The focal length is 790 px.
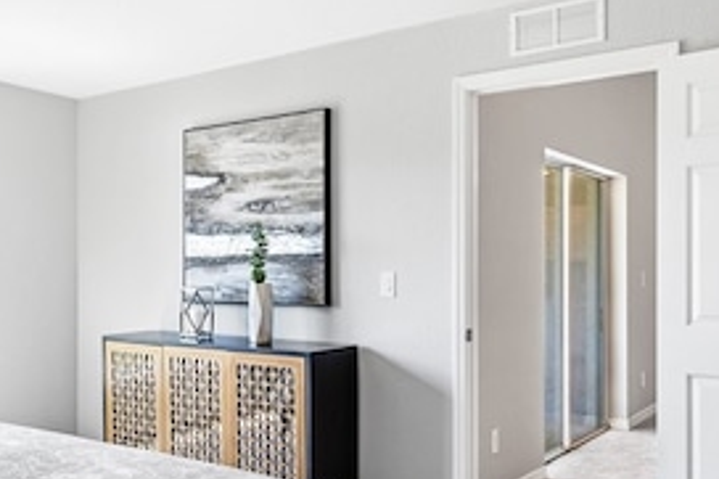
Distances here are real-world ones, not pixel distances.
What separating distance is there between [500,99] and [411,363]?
1.50 m

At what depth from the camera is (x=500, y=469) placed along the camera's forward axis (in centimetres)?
422

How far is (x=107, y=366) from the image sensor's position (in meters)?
4.30

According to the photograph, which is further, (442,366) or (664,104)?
(442,366)

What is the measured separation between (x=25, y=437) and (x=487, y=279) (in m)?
2.47

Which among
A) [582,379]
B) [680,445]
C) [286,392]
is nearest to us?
[680,445]

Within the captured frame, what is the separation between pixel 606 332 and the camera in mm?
6320

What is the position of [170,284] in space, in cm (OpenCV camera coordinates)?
(-115, 28, 464)

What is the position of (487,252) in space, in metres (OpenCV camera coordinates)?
(0.65, 0.08, 4.19)

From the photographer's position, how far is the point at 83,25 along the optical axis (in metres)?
3.64

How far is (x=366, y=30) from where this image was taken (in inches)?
154

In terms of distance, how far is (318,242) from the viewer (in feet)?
13.4

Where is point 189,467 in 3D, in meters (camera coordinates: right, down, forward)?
(-0.50, 0.66, 2.20)

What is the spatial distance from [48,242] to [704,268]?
148 inches

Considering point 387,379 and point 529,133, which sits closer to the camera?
point 387,379

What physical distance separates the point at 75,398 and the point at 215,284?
57.8 inches

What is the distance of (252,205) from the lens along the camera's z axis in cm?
430

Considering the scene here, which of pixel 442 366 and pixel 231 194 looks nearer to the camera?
pixel 442 366

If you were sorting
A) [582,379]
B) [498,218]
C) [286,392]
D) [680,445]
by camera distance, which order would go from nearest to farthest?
1. [680,445]
2. [286,392]
3. [498,218]
4. [582,379]

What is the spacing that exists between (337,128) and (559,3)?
1211 mm

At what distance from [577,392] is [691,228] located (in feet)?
9.47

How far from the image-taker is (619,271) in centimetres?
635

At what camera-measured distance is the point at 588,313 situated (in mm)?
5991
